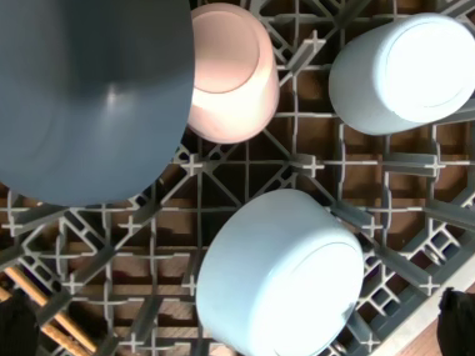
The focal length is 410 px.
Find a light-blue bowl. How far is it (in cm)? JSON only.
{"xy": [279, 279], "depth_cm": 22.6}
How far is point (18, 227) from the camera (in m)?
0.309
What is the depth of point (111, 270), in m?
0.346
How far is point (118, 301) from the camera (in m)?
0.339
